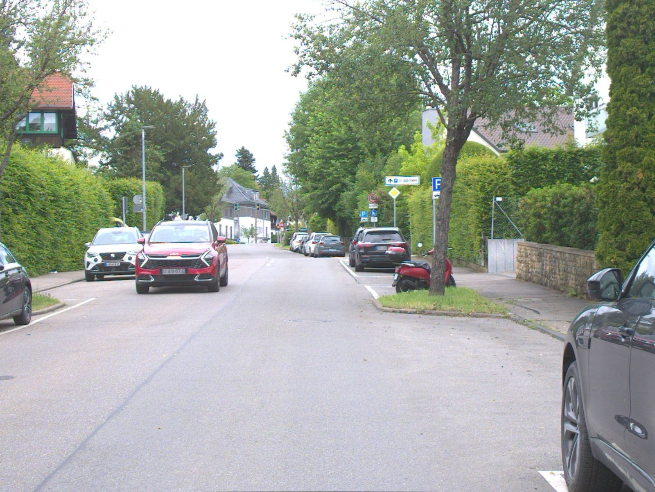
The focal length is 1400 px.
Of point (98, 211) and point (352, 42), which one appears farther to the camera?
point (98, 211)

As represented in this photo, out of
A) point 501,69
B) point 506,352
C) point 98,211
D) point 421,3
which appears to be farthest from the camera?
point 98,211

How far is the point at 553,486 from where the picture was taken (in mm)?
8481

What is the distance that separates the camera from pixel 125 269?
1568 inches

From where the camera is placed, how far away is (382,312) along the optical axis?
26.4 meters

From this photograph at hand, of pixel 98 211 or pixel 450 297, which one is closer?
pixel 450 297

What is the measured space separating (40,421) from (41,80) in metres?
15.9

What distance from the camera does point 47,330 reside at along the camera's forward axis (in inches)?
865

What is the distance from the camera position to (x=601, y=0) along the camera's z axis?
25.1m

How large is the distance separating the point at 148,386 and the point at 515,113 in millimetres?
13419

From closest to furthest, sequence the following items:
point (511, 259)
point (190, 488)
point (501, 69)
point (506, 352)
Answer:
point (190, 488), point (506, 352), point (501, 69), point (511, 259)

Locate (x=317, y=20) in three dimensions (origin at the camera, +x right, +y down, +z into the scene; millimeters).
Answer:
(-188, -4425, 27697)

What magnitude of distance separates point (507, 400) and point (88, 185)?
4101cm

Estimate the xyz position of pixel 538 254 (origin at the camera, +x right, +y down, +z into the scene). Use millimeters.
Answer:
(5171, 203, 34365)

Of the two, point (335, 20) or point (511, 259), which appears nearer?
point (335, 20)

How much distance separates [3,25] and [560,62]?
413 inches

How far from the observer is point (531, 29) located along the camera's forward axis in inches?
972

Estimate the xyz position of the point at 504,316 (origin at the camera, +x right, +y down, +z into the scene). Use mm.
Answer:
(3081, 1223, 24474)

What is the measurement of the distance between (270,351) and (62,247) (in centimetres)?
2912

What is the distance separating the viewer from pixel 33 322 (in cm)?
2309

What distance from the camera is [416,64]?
1093 inches

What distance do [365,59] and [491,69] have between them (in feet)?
12.0

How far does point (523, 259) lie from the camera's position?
4175 cm
